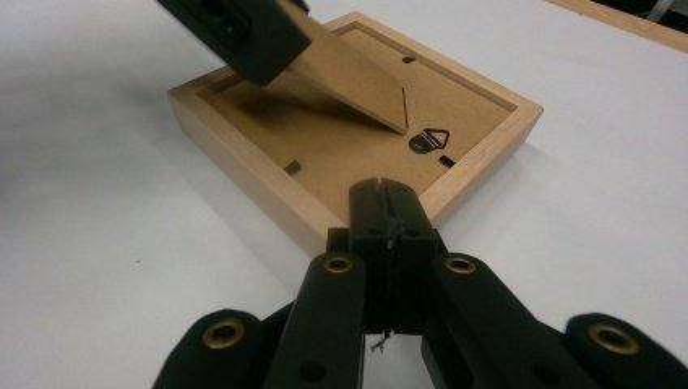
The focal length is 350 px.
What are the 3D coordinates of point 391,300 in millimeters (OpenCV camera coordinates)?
(11, 24, 79)

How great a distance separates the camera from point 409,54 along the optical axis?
18.5 cm

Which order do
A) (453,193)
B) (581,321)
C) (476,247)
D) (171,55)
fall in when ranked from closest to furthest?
1. (581,321)
2. (453,193)
3. (476,247)
4. (171,55)

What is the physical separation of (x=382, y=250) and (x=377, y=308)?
0.045 feet

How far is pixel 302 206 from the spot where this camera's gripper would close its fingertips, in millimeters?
23

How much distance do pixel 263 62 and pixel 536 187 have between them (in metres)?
0.139

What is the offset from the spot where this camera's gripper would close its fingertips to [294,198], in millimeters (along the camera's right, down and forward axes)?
(-26, -5, 11)

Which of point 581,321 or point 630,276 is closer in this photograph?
point 581,321

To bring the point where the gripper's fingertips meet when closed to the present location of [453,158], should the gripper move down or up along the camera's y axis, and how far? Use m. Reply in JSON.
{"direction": "up", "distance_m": 0.021}

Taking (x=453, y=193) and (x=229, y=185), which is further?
(x=229, y=185)

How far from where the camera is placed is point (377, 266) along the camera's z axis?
3.04 inches

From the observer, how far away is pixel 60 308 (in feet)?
0.406

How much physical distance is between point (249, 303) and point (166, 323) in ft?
0.094

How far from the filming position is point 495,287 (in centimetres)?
6.5

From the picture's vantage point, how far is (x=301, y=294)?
0.064m

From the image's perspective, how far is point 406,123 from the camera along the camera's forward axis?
152 mm

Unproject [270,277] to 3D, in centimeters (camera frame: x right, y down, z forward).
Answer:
(-2.8, 3.2, 13.5)

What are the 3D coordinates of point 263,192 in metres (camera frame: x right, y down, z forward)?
(-0.030, -0.001, 0.134)

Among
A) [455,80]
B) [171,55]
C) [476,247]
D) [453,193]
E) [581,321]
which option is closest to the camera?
[581,321]

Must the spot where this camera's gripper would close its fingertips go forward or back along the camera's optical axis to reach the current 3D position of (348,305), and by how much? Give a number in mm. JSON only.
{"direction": "back", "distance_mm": 52}

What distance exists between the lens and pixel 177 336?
0.394ft

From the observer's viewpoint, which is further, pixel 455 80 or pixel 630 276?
pixel 455 80

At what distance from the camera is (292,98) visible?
0.159 metres

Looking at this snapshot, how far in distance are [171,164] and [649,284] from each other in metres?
0.214

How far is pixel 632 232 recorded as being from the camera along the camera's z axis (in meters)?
0.156

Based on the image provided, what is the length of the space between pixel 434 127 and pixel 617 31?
0.236 m

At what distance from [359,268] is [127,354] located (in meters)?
0.096
